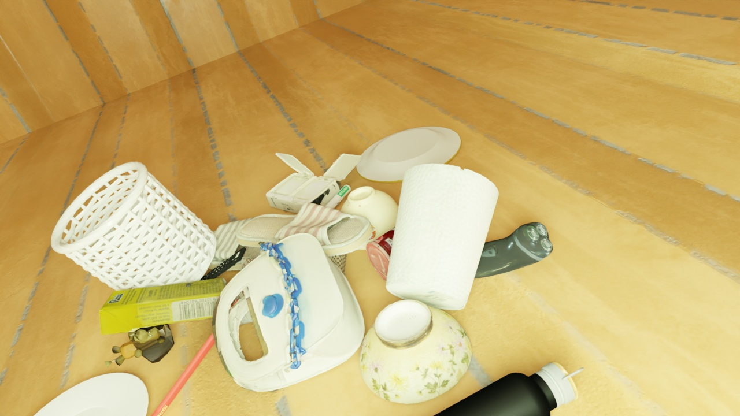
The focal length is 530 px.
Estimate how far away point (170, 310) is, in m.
0.792
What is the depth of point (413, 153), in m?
1.115
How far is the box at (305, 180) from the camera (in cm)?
109.3
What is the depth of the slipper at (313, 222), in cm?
86.1
